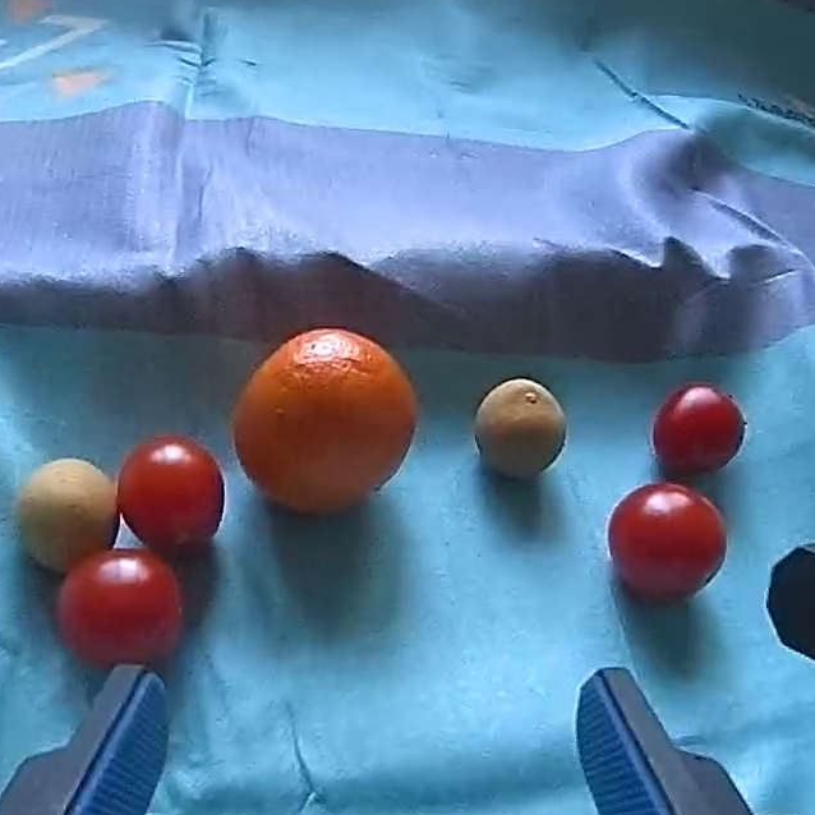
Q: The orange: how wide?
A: Around 4.5 centimetres across.
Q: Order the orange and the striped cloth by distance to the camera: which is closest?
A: The orange is nearer the lens.
